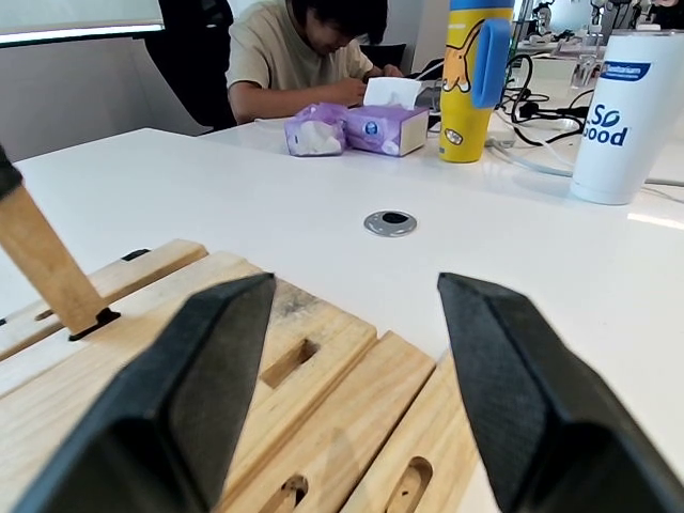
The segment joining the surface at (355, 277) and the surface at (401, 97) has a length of 41.7 cm.
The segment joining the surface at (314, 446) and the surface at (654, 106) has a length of 42.3 cm.
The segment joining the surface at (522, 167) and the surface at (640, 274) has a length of 27.5 cm.
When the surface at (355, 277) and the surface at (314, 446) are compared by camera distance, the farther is the surface at (355, 277).
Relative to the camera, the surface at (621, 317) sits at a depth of 22.6 cm.
